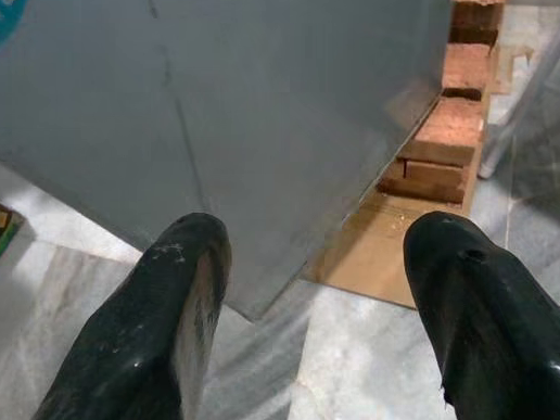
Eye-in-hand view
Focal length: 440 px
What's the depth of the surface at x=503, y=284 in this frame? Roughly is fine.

That's 6 cm.

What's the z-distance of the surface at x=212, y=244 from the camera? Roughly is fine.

I'd estimate 8 cm.

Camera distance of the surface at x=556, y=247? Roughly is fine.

73 cm, roughly.

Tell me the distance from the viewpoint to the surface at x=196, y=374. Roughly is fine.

About 7 cm from the camera.

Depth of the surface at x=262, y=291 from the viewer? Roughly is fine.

48 cm or so.

